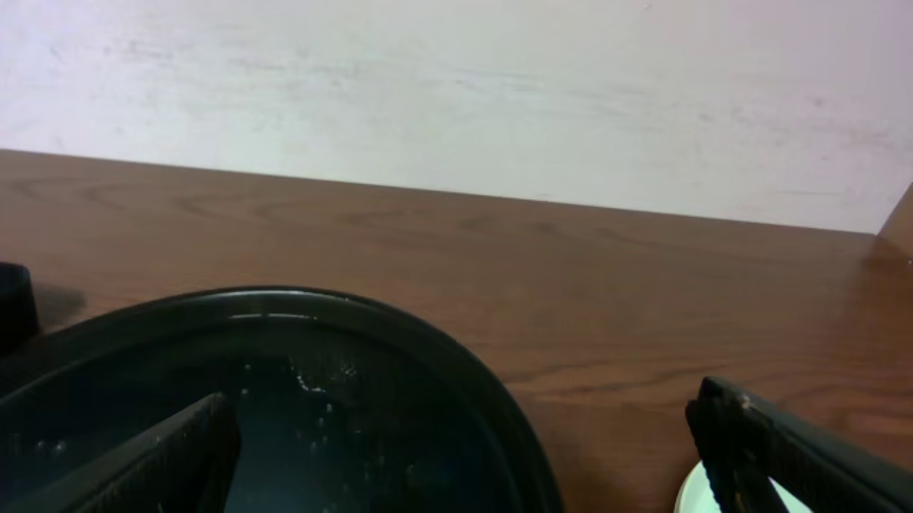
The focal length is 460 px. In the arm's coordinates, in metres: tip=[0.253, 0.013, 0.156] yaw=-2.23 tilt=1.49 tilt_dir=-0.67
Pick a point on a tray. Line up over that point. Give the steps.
Tray: pixel (430, 335)
Where the gripper would land: below the picture
Offset right in the picture ~ -0.006 m
Offset up in the picture ~ 0.202 m
Picture right, in the arm's axes = (cos(yaw), sin(yaw)) = (cos(-2.23), sin(-2.23)) = (-0.612, -0.790)
Picture up, in the arm's axes = (-sin(yaw), cos(yaw)) = (0.790, -0.612)
Move = offset right * picture right + offset up * picture up = -0.006 * (-0.612, -0.790) + 0.202 * (0.790, -0.612) = (0.163, -0.119) m
Target = tip + move = (0.253, 0.013) + (0.163, -0.119) = (0.416, -0.106) m
Length of the move = sqrt(0.163**2 + (-0.119)**2) = 0.202 m
Lined up already (within 0.02 m)? 0.202 >= 0.02, so no
